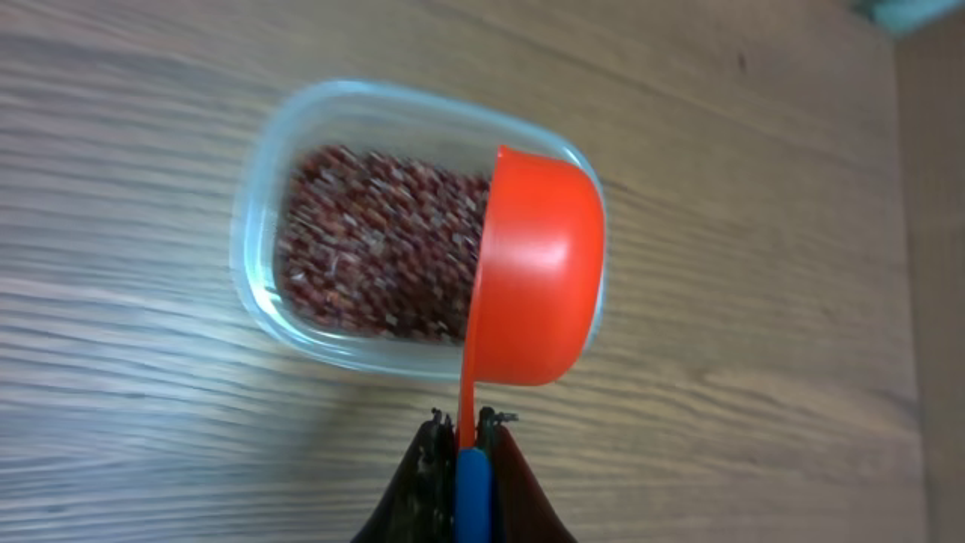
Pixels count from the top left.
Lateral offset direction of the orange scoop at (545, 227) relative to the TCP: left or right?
Right
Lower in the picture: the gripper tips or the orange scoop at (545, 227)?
The gripper tips
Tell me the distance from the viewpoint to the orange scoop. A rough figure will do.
Roughly 107 mm
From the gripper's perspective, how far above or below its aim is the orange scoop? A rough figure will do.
Up by 35 mm
